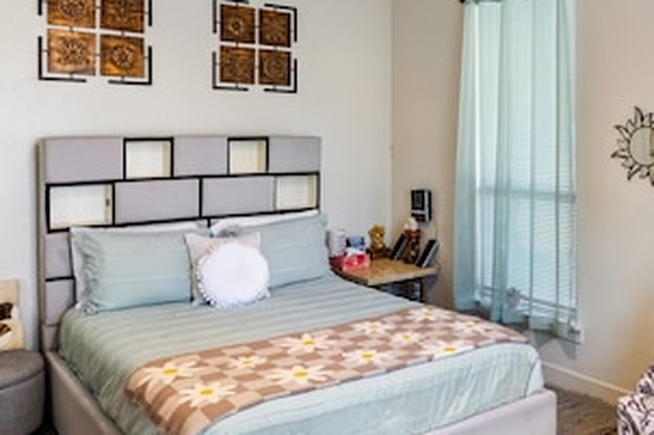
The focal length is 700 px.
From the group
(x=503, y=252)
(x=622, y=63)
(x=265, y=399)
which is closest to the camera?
(x=265, y=399)

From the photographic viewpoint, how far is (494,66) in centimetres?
438

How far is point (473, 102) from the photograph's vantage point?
178 inches

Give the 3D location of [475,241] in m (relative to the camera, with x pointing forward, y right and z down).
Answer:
(4.58, 1.00, 0.16)

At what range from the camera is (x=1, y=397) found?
358 centimetres

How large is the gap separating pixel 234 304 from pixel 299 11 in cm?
222

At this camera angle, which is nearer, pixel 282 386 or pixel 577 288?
pixel 282 386

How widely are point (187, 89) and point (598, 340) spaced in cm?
295

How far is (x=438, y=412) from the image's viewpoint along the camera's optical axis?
2735 mm

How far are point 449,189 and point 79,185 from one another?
2345 millimetres

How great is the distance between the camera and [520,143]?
166 inches

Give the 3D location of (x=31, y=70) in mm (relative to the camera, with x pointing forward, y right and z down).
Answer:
(4166, -1570, -801)

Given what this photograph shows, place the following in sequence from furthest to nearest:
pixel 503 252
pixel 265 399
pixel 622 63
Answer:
1. pixel 503 252
2. pixel 622 63
3. pixel 265 399

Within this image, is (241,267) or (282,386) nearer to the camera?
(282,386)

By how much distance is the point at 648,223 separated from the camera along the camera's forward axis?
11.6 feet

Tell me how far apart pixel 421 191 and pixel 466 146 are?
2.10 feet

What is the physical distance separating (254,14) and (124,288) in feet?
6.71

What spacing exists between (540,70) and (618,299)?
1431mm

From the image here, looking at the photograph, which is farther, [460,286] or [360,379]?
[460,286]

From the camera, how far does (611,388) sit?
3.81 meters

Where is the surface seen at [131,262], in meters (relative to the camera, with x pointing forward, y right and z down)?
(3.88, -0.99, 0.24)

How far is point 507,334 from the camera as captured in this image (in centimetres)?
310

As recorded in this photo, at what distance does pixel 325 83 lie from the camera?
513 centimetres
